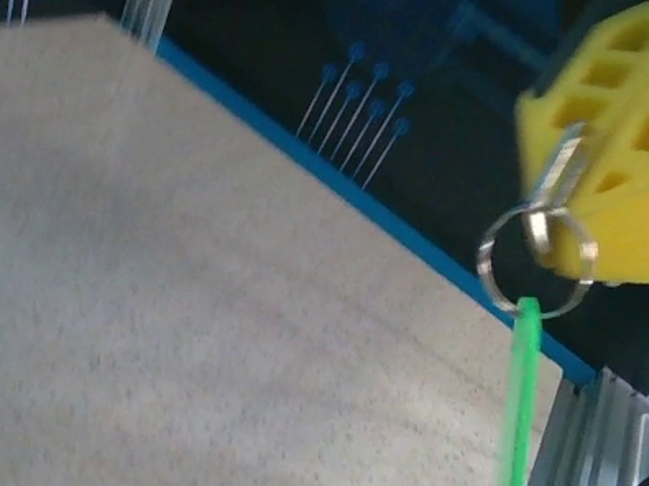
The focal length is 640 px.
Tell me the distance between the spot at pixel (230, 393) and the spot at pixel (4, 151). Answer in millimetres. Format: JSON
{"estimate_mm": 293}
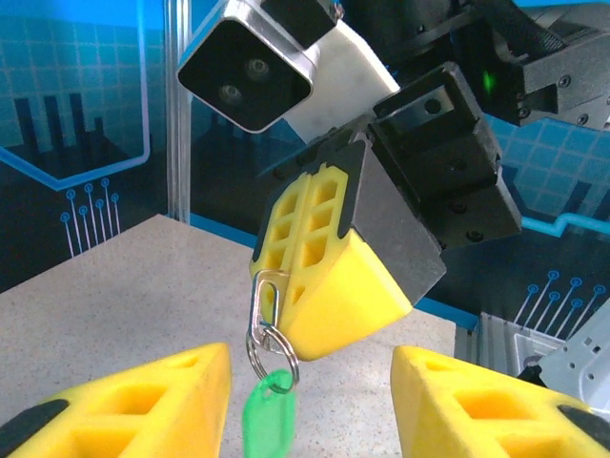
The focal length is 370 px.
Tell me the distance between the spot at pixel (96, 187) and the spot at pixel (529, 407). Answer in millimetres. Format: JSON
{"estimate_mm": 785}
